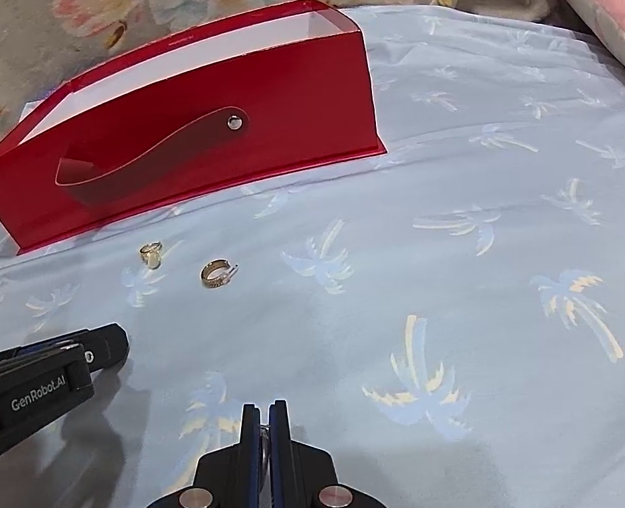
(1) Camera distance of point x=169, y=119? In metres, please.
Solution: 0.260 metres.
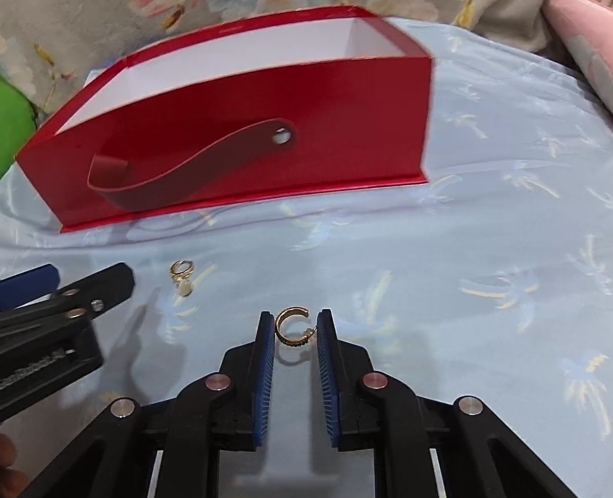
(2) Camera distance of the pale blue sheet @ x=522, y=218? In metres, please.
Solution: 0.178 metres.
